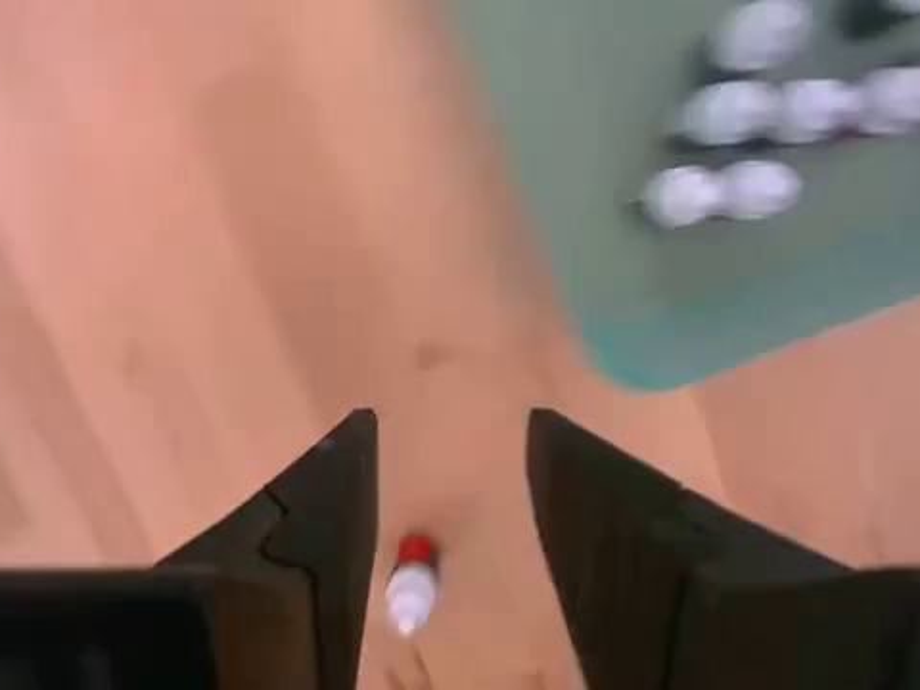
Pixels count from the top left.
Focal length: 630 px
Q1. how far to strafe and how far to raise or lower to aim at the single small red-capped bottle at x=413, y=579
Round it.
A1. Left 1 cm and down 10 cm

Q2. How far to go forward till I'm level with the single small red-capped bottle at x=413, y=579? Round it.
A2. 9 cm

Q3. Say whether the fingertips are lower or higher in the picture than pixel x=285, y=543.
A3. Higher

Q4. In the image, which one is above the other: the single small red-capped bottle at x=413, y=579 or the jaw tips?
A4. The jaw tips

